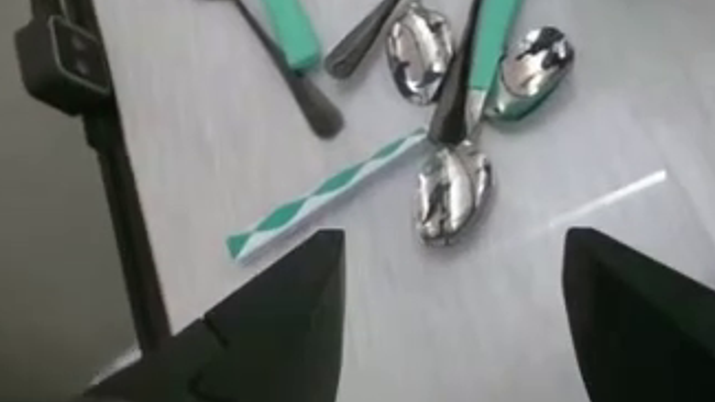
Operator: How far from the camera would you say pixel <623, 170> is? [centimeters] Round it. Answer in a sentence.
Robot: Pixel <623, 170> sits 34 cm from the camera.
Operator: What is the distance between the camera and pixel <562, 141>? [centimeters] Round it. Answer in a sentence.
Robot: The range from the camera to pixel <562, 141> is 35 cm.
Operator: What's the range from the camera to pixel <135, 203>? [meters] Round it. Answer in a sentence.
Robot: The depth of pixel <135, 203> is 0.42 m.
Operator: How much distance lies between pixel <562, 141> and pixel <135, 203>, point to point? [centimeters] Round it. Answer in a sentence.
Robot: From pixel <562, 141> to pixel <135, 203> it is 24 cm.
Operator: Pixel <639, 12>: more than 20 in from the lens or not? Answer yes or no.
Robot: no
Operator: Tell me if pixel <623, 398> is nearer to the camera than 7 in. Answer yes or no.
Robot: yes
